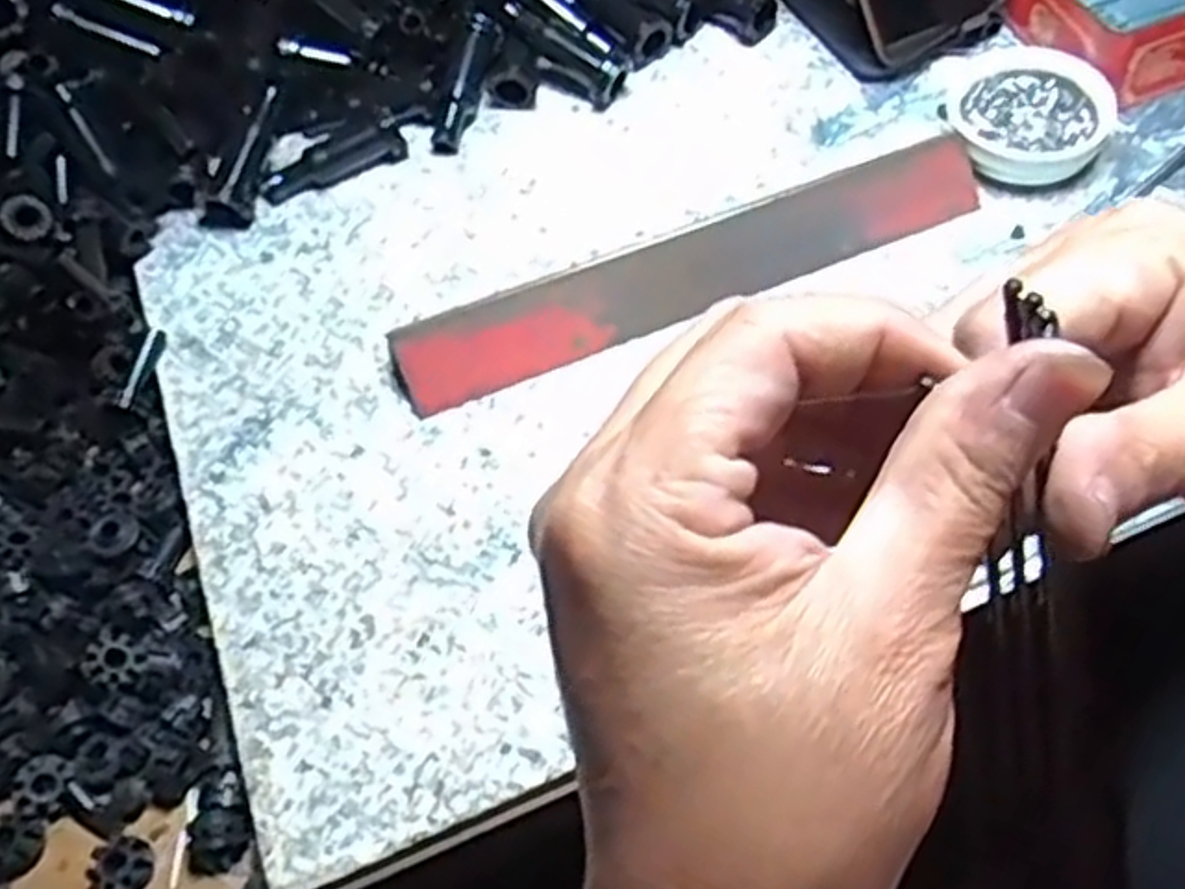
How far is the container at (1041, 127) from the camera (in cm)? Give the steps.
Endpoints: (944, 117), (1118, 117)
Actual size ≈ 7.9 cm
Size in the image = 1118 - 944 = 174 px
Focal length ≈ 1170 px
Distance = focal length × actual size / size in the image = 1170 × 7.9 / 174 = 53.1 cm
